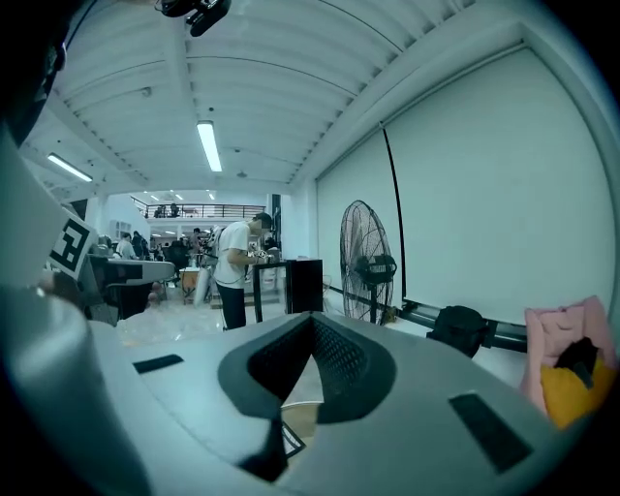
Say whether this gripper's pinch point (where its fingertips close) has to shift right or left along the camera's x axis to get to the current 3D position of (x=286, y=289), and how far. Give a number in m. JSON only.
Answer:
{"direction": "left", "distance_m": 0.272}

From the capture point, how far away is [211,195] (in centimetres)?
420.4

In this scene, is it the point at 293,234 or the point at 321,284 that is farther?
the point at 293,234

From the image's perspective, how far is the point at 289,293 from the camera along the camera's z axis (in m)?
1.407

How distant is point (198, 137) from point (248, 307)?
121.25 inches

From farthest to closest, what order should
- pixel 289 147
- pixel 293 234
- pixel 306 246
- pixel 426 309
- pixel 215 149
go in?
pixel 293 234, pixel 306 246, pixel 289 147, pixel 215 149, pixel 426 309

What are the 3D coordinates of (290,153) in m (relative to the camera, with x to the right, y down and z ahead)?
(-0.449, -1.650, 2.442)

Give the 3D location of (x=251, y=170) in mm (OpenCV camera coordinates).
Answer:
(-1392, -1585, 2896)

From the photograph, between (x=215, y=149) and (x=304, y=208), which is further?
(x=304, y=208)

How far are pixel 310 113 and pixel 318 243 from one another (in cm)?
218.2

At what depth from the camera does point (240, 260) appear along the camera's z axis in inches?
45.54

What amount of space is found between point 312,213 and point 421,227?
81.40 inches

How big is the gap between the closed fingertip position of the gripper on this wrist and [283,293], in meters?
1.389

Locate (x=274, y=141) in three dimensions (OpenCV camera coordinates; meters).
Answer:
(-0.650, -1.649, 2.072)

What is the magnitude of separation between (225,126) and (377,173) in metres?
2.143

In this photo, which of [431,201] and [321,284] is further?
[321,284]

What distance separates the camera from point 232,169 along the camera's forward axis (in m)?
2.680

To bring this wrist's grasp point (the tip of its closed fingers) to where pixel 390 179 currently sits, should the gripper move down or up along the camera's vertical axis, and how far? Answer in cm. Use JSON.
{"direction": "up", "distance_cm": 71.8}

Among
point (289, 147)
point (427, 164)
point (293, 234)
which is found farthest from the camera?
point (293, 234)

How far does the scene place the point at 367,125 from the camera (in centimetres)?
139.5

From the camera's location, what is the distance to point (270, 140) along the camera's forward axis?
2026 millimetres

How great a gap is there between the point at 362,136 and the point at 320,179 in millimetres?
1283

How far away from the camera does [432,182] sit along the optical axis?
3.223 ft

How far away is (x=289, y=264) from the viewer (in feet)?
4.630

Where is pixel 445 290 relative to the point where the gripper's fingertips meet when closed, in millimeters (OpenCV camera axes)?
(1070, 335, 815)

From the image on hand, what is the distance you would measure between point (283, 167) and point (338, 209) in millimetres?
1657

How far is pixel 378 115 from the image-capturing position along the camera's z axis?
1.222 m
